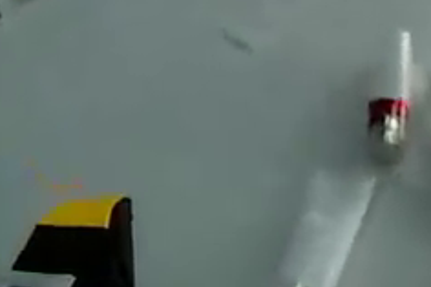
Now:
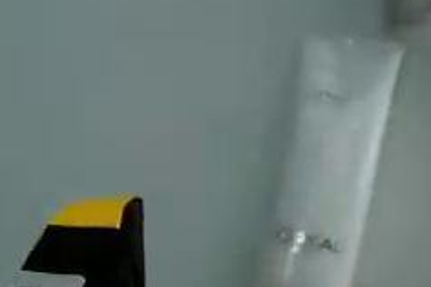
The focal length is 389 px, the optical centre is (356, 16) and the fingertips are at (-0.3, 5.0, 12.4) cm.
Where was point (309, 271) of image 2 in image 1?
out of view
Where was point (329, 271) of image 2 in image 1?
out of view
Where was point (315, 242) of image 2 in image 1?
out of view
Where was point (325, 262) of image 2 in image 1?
out of view
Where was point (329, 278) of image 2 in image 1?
out of view
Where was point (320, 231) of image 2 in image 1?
[306, 284]
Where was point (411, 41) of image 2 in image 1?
[384, 175]
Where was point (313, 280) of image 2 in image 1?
out of view
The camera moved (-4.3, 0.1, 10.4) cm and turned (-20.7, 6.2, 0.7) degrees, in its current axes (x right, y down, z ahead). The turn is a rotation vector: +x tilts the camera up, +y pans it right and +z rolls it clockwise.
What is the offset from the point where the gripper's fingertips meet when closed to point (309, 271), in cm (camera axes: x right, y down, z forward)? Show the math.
Same point in image 1: out of view, so can't triangulate
Depth by eye ≈ 13.8 cm
Right of the camera ≈ -2.0 cm
Down from the camera ≈ 10.8 cm
Offset = (right, down, depth) - fingertips = (-2.0, 10.8, 13.8) - (-0.3, 5.0, 12.4) = (-1.7, 5.8, 1.4) cm
Between the fingers? no
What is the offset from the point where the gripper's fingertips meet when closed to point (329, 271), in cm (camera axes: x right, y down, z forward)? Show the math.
Same point in image 1: out of view, so can't triangulate
Depth by eye ≈ 14.0 cm
Right of the camera ≈ -1.1 cm
Down from the camera ≈ 10.9 cm
Offset = (right, down, depth) - fingertips = (-1.1, 10.9, 14.0) - (-0.3, 5.0, 12.4) = (-0.8, 5.9, 1.6) cm
Between the fingers? no
